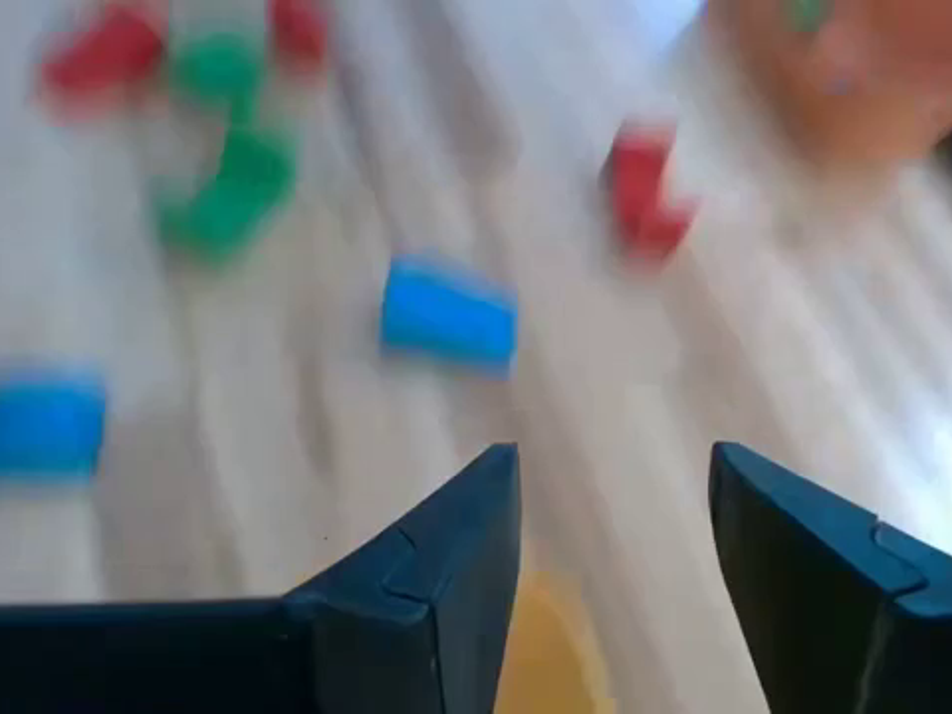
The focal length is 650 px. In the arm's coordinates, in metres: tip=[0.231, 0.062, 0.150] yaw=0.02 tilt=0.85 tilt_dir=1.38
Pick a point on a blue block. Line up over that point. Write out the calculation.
Blue block: pixel (451, 318)
Going straight down, the gripper lands at: (487, 591)
Offset right in the image: about -0.026 m
Offset up in the image: about 0.113 m
Image right, in the arm's axes = (cos(yaw), sin(yaw)) = (cos(0.02), sin(0.02)) = (1.000, 0.020)
Image up, in the arm's axes = (-sin(yaw), cos(yaw)) = (-0.020, 1.000)
Move = offset right * image right + offset up * image up = -0.026 * (1.000, 0.020) + 0.113 * (-0.020, 1.000) = (-0.028, 0.112) m
New position = tip + move = (0.231, 0.062) + (-0.028, 0.112) = (0.203, 0.174) m
Distance to move = sqrt((-0.028)^2 + 0.112^2) = 0.115 m
Lined up before moving (within 0.02 m)? 0.115 >= 0.02, so no
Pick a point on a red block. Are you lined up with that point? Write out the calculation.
Red block: pixel (300, 30)
Going straight down, the gripper lands at: (487, 591)
Offset right in the image: about -0.115 m
Offset up in the image: about 0.260 m
Image right, in the arm's axes = (cos(yaw), sin(yaw)) = (cos(0.02), sin(0.02)) = (1.000, 0.020)
Image up, in the arm's axes = (-sin(yaw), cos(yaw)) = (-0.020, 1.000)
Move = offset right * image right + offset up * image up = -0.115 * (1.000, 0.020) + 0.260 * (-0.020, 1.000) = (-0.120, 0.258) m
New position = tip + move = (0.231, 0.062) + (-0.120, 0.258) = (0.111, 0.320) m
Distance to move = sqrt((-0.120)^2 + 0.258^2) = 0.285 m
Lined up (within 0.02 m)? 0.285 >= 0.02, so no
